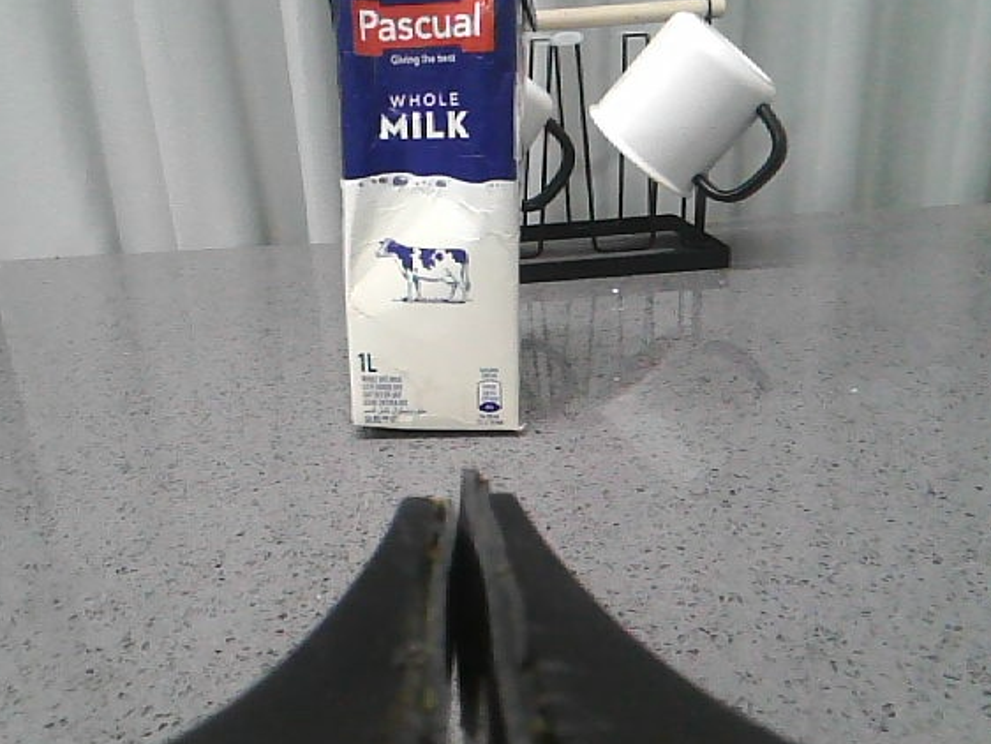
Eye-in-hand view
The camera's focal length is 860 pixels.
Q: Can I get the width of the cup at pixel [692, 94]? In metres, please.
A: I'd estimate 0.117 m.
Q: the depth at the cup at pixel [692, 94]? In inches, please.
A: Its depth is about 21.5 in.
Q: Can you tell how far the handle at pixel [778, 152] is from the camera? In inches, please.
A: Approximately 22.0 in.
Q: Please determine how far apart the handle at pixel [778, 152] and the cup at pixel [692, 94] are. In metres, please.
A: My estimate is 0.069 m.
